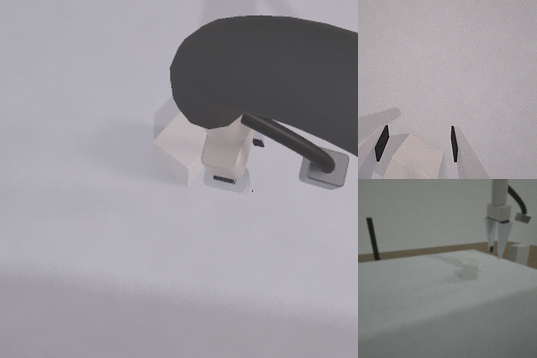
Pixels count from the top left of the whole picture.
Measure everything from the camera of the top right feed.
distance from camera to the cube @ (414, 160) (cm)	17.0
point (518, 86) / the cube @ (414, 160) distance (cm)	14.1
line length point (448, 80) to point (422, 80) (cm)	3.2
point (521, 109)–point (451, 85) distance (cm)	8.4
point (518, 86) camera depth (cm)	18.0
